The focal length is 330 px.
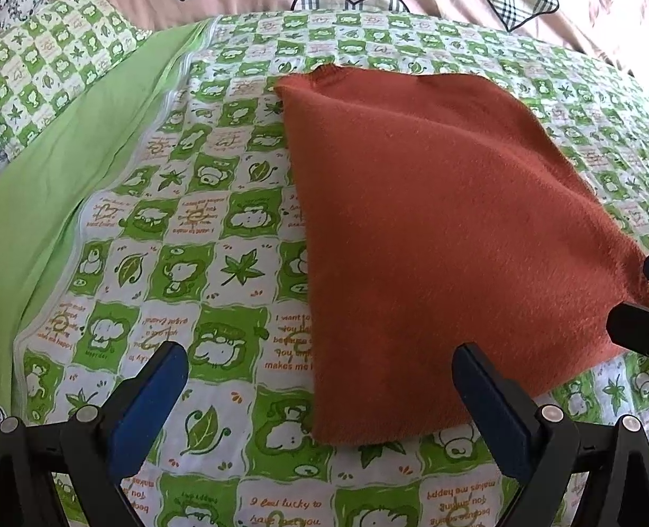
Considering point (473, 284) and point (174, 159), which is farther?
point (174, 159)

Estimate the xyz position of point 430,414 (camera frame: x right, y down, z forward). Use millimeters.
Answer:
(45, 65, 124)

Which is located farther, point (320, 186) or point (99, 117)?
point (99, 117)

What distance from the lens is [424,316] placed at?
136mm

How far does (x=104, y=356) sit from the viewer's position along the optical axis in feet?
0.50

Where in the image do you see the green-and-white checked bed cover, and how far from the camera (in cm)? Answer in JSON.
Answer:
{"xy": [199, 234], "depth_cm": 21.1}

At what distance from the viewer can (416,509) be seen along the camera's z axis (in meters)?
0.11

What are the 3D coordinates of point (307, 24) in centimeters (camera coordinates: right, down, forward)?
(-2.4, -36.0, 39.7)

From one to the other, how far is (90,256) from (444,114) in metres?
0.30

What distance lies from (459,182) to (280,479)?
0.590 ft

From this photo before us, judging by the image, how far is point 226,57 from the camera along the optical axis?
0.36 meters

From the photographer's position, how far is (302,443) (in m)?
0.13

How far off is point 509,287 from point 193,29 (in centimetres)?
59.6

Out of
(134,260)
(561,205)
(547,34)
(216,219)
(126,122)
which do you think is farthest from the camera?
(547,34)

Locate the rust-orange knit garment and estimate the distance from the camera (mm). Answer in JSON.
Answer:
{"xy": [437, 244], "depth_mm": 151}

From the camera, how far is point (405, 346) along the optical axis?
0.13 meters

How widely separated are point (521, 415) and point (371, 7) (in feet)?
1.92

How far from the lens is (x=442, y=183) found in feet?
0.56

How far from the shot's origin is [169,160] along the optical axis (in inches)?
10.34
